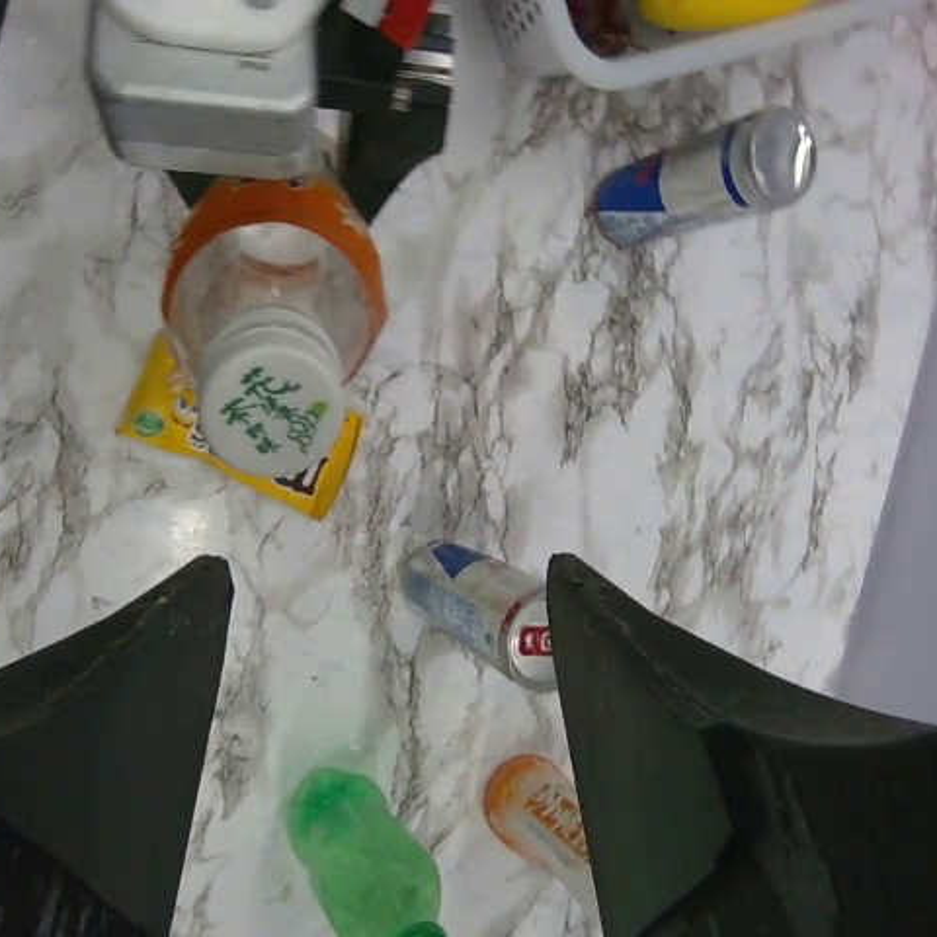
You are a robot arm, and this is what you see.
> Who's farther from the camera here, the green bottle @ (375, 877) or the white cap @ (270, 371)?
the green bottle
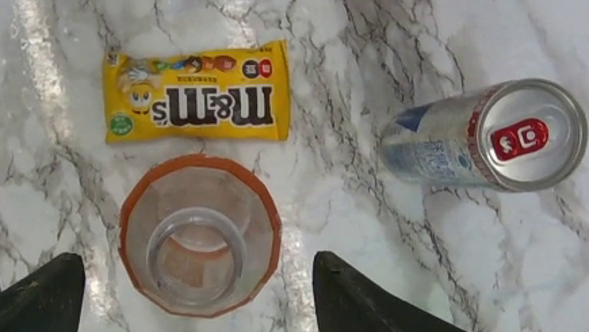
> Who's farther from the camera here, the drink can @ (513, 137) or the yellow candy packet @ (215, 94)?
the yellow candy packet
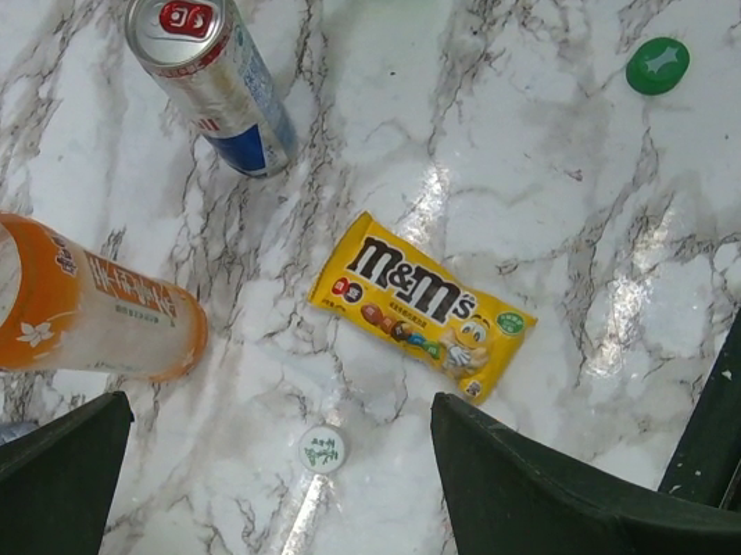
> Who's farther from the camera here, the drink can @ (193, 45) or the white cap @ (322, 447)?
the white cap
